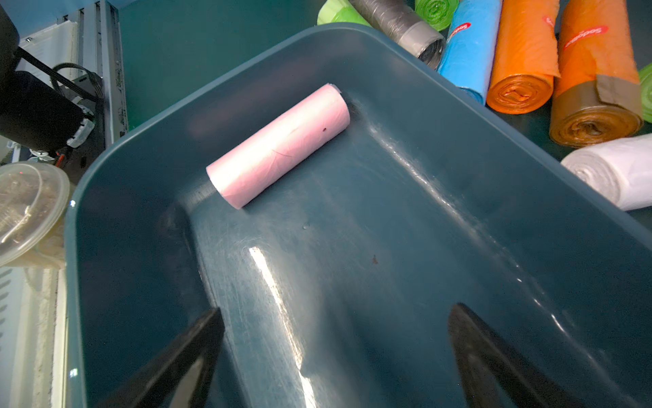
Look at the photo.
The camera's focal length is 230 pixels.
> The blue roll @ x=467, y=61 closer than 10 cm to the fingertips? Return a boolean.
False
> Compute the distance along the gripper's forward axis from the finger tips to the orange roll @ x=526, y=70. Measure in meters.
0.153 m
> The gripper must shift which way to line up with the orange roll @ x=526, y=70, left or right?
Right
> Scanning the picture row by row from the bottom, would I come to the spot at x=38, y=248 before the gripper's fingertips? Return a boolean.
False
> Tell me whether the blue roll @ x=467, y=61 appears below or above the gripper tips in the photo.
Above
